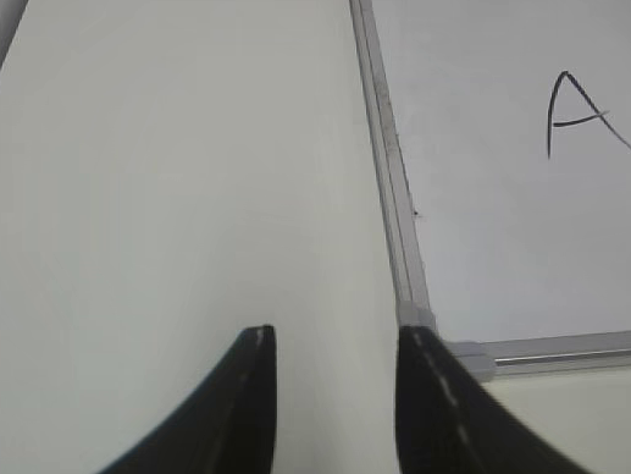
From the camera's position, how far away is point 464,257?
389 millimetres

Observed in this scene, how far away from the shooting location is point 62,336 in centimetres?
38.4

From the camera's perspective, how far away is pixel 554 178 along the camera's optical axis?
0.42 meters

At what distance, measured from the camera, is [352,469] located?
32.6 centimetres

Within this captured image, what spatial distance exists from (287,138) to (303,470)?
24.7 cm

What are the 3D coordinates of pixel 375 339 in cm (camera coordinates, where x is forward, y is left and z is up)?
(36.7, -3.6, -6.2)

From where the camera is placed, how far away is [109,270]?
1.347ft

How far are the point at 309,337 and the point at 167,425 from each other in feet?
0.95

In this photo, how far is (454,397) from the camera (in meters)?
0.09

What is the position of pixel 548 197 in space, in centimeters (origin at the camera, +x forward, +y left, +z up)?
(41.1, -15.9, 2.7)

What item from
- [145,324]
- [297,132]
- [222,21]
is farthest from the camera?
[222,21]

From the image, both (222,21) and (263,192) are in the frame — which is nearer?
(263,192)

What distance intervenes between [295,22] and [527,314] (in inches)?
13.56

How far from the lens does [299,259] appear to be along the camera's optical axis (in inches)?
15.89

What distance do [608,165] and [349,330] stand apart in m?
0.22

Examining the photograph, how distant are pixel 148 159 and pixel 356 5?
9.67 inches

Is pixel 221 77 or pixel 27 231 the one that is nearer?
pixel 27 231

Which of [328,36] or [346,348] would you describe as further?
[328,36]

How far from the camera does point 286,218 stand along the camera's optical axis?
16.72 inches

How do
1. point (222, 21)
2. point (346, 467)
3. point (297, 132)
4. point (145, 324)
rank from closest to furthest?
point (346, 467) → point (145, 324) → point (297, 132) → point (222, 21)

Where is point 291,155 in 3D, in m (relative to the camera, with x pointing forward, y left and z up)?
(0.459, 0.019, 0.063)

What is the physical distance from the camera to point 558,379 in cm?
34.5

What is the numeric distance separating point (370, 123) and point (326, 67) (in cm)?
8.1
